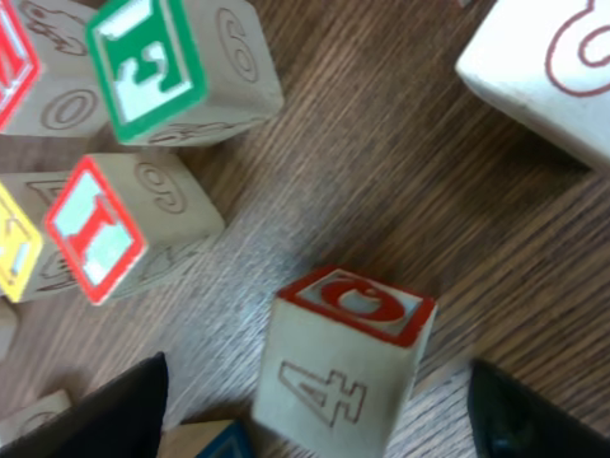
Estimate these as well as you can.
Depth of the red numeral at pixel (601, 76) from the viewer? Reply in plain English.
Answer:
Relative to the camera, the red numeral at pixel (601, 76) sits at a depth of 2 in.
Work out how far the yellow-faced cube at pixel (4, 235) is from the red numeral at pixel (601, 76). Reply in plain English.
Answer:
The distance of the yellow-faced cube at pixel (4, 235) from the red numeral at pixel (601, 76) is about 6 in.
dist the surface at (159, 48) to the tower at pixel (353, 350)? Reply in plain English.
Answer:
Taking depth into account, the surface at (159, 48) and the tower at pixel (353, 350) are 3 in apart.
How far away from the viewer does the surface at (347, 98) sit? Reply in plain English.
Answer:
The surface at (347, 98) sits 4 in from the camera.
